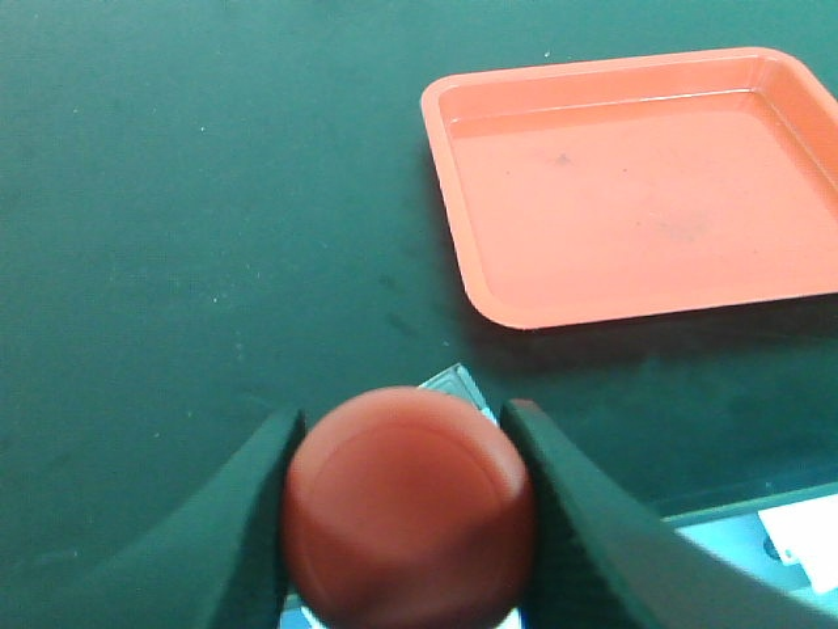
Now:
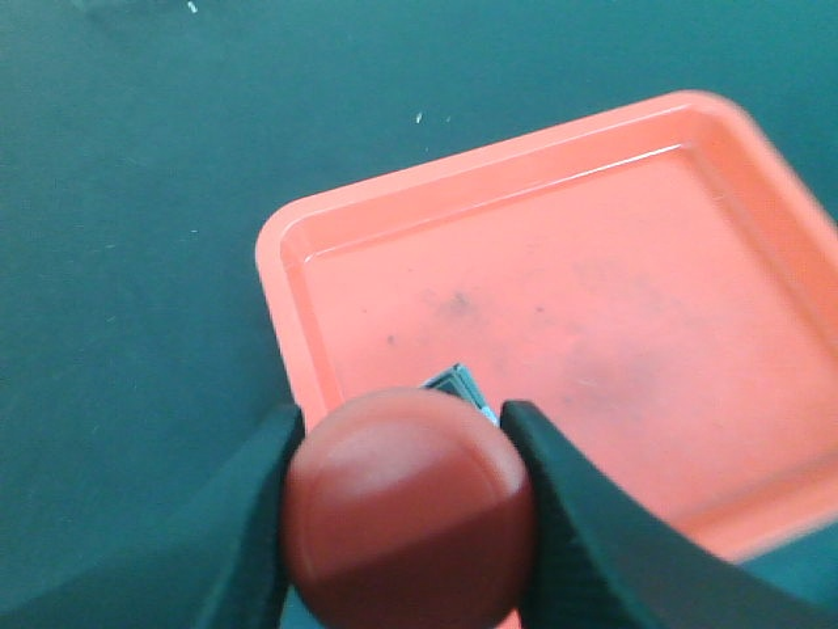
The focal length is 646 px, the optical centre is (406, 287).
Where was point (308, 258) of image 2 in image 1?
[454, 121]
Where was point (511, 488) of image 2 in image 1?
moved
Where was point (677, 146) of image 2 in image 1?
[747, 89]
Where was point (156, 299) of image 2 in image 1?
[342, 133]
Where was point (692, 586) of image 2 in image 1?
on the gripper
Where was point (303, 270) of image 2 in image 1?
[449, 127]
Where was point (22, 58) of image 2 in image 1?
out of view
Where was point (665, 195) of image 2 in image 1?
[735, 118]
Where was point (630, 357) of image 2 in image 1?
[692, 205]
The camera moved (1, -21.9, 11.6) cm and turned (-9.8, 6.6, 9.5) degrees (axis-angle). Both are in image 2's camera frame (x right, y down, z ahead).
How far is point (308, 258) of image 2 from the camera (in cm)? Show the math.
Same point in image 1: (454, 121)
Lens distortion: small
Corrected for the turn = (454, 121) rotated by (9.8, -6.6, -9.5) degrees = (341, -3)
Disparity in y = -3 − 258 = -261 px
Pixels from centre = -3 − 287 = -290 px
Depth = (focal length × move down − pixels from centre × move ahead) ÷ disparity = (646 × (-21.9) − (-290) × 11.6) ÷ (-261) = (-14147.4 − (-3364)) ÷ (-261) = -10783.4 ÷ (-261) = 41.3 cm
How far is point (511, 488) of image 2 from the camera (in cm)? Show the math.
Same point in image 1: it moved, so can't triangulate
Depth ≈ 9.5 cm
